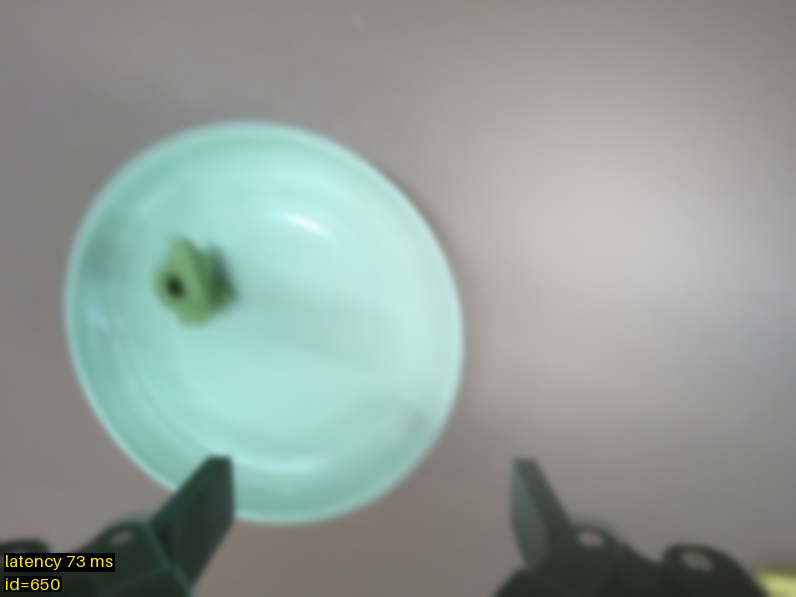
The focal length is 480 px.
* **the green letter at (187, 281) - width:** 36 millimeters.
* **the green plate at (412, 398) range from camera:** 249 millimeters.
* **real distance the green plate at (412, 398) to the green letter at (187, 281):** 124 millimeters.
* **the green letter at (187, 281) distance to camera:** 228 millimeters.
